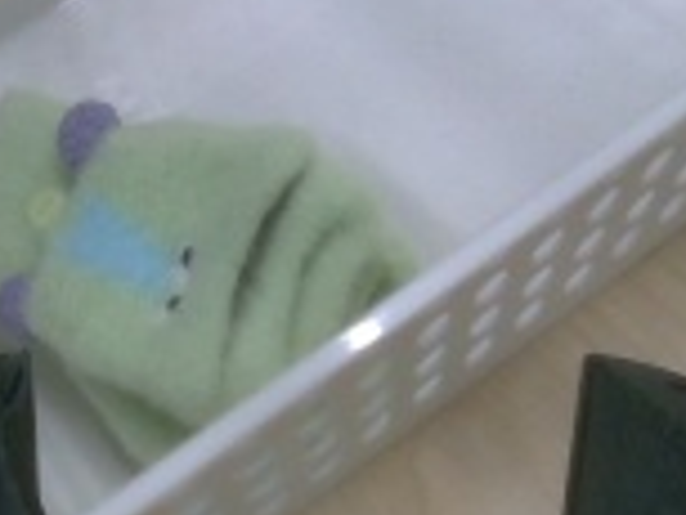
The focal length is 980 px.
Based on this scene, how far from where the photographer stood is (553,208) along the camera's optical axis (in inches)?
7.02

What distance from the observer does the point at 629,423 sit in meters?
0.09

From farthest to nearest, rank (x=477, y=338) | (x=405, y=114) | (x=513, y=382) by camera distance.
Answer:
1. (x=405, y=114)
2. (x=513, y=382)
3. (x=477, y=338)

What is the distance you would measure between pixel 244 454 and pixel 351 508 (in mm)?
71

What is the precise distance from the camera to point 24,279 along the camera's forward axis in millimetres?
231

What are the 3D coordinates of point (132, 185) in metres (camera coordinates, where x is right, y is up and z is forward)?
(-0.051, 0.017, 0.232)

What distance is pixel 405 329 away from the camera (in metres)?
0.18

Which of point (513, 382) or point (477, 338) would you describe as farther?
point (513, 382)

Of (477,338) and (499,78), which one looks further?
(499,78)

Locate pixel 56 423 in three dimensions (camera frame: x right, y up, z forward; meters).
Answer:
(-0.077, -0.044, 0.251)

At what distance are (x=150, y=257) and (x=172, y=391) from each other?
35mm

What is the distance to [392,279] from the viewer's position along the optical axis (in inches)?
9.34

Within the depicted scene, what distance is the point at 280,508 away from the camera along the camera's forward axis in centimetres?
21.8

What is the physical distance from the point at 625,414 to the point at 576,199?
9.1 cm

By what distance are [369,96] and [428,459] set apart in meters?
0.12

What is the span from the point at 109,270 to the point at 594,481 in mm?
150

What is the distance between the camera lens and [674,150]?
0.678 feet

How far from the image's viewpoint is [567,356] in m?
0.25

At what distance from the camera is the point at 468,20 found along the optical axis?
312 millimetres

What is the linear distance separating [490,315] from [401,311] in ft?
0.15

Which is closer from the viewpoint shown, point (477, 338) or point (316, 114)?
point (477, 338)

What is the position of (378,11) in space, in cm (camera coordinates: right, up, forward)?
(1.0, 7.6, 31.8)

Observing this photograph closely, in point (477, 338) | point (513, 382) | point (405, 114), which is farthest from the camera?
point (405, 114)
